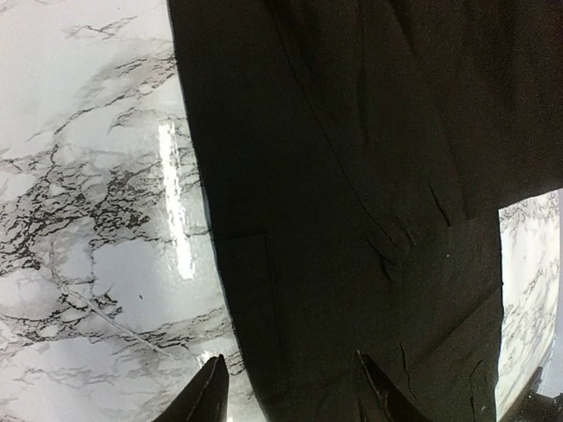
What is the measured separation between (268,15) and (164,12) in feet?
0.18

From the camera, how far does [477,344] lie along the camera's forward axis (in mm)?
228

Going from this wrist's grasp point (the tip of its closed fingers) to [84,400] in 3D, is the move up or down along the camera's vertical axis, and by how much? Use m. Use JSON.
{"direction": "down", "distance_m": 0.034}

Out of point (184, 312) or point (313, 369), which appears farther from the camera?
point (313, 369)

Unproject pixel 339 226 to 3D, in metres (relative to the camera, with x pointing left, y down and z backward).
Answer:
(-0.028, 0.005, -0.154)

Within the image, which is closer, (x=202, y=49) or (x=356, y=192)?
(x=202, y=49)

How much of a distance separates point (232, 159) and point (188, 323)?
3.06 inches

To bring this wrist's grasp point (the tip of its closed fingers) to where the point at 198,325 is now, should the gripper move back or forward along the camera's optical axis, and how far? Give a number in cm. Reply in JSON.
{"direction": "forward", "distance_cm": 3.4}

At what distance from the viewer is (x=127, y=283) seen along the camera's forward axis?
0.11m

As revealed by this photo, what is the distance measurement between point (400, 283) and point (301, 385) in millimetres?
86

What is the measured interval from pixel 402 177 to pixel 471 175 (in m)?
0.08

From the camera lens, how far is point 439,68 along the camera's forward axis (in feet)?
0.61

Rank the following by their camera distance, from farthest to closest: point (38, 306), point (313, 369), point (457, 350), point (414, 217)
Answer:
point (457, 350), point (414, 217), point (313, 369), point (38, 306)

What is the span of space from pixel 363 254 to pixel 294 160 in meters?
0.07

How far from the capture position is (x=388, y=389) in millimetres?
67

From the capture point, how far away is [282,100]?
14.0 centimetres

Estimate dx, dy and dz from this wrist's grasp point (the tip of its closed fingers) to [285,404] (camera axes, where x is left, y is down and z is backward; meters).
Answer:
(0.002, 0.050, -0.048)

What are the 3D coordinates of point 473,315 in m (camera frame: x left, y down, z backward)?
(-0.168, 0.088, -0.221)

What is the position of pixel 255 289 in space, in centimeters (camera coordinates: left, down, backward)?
(1.5, 3.4, -13.4)

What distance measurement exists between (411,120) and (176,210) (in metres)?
0.15

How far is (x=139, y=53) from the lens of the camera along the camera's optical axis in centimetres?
11.5

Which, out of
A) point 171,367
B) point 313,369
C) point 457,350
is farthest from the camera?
point 457,350

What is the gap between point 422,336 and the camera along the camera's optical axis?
18.6 cm

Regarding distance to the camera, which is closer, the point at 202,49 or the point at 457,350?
the point at 202,49

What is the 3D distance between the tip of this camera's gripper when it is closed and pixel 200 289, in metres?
0.06

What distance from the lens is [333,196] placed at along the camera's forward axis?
15.2cm

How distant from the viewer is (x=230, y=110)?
13.0 centimetres
